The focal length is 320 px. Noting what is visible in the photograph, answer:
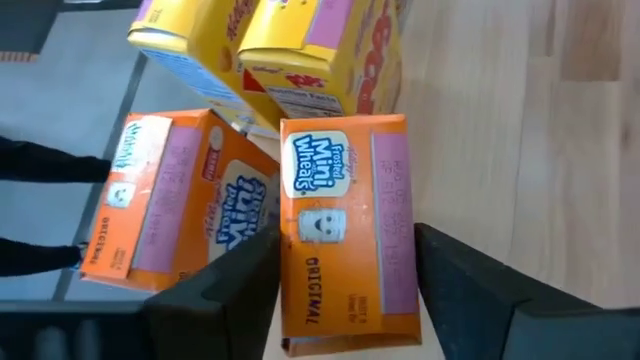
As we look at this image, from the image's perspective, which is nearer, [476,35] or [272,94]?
[272,94]

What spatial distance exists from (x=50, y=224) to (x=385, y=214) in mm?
1983

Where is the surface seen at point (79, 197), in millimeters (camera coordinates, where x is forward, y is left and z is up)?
(1539, 1167, -69)

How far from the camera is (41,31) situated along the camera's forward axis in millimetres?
2085

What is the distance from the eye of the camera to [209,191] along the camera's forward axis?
0.442 feet

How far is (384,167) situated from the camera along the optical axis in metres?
0.10

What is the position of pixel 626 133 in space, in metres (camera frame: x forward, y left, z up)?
(0.228, -0.217, 0.035)

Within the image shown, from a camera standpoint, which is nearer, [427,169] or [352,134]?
[352,134]

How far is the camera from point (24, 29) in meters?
2.15

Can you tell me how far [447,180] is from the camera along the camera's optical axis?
0.693ft

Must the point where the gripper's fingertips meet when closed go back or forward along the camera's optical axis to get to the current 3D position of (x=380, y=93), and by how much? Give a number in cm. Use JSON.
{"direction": "forward", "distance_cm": 8.0}

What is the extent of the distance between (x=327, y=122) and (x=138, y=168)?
3.01 inches

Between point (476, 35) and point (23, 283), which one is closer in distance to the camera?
point (476, 35)

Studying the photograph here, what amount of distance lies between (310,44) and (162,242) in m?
0.09

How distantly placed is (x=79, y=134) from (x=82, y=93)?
26.3 centimetres

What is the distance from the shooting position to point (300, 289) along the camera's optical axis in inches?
3.59

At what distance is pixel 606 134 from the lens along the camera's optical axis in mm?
232

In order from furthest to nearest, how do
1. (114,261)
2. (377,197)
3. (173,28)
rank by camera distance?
1. (173,28)
2. (114,261)
3. (377,197)

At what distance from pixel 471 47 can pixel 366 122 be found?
17.7cm

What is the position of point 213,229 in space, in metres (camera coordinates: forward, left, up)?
(0.139, 0.047, -0.020)

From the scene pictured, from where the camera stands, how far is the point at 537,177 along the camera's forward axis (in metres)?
0.24

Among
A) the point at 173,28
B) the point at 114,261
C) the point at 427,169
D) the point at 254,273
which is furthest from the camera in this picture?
the point at 427,169

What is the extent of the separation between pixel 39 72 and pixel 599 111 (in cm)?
267.6

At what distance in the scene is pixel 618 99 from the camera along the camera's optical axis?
235 millimetres

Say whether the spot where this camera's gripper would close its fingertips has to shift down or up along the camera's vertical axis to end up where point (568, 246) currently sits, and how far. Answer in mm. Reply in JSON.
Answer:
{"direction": "down", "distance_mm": 25}

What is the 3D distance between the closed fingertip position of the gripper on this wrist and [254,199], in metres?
0.08

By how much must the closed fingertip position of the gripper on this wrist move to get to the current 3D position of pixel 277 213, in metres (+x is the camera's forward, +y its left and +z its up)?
(0.086, 0.037, 0.001)
